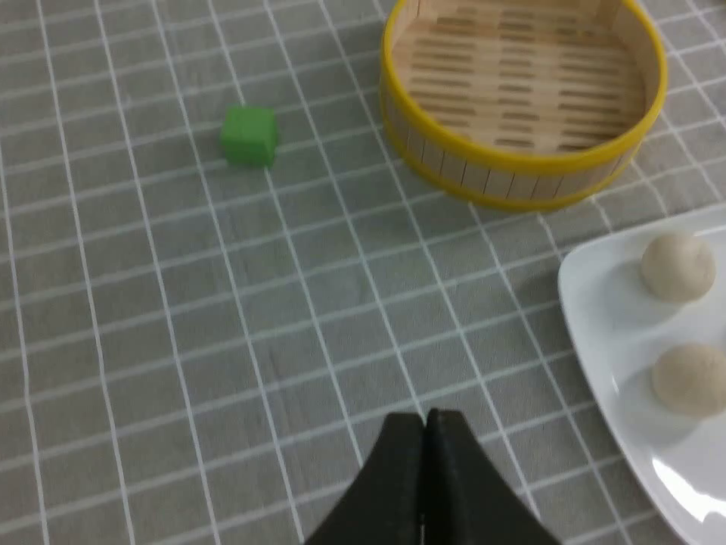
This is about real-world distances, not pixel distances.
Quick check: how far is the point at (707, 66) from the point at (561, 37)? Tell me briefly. They're about 0.156 metres apart.
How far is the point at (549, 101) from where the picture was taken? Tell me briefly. Maybe 0.554 metres.
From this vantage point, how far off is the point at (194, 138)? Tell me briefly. Around 0.582 metres.
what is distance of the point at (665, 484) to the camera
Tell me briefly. About 0.439 metres from the camera.
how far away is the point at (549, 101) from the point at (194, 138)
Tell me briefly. Close to 0.295 metres.
